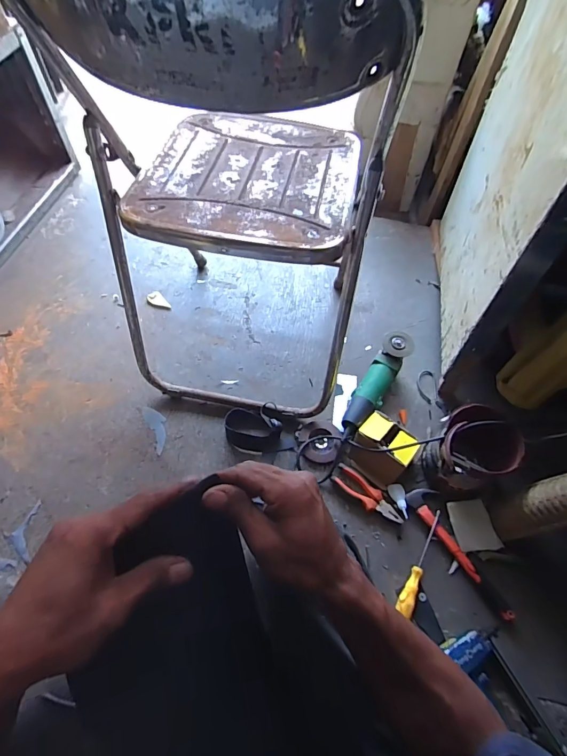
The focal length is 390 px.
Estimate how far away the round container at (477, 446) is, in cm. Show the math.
Edges: (473, 403), (473, 489)
Physical size across the line of sight ≈ 17.0 cm
Apparent size = 489 - 403 = 86 px
Depth = focal length · physical size / apparent size = 390 · 17.0 / 86 = 77.1 cm
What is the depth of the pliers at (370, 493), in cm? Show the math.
Edges: (338, 468), (403, 522)
Physical size across the line of sight ≈ 17.1 cm
Apparent size = √((403 - 338)² + (522 - 468)²) = 85 px
Depth = focal length · physical size / apparent size = 390 · 17.1 / 85 = 78.5 cm
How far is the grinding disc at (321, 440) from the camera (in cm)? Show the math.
Edges: (295, 435), (340, 435)
Physical size across the line of sight ≈ 10.0 cm
Apparent size = 340 - 295 = 45 px
Depth = focal length · physical size / apparent size = 390 · 10.0 / 45 = 86.7 cm
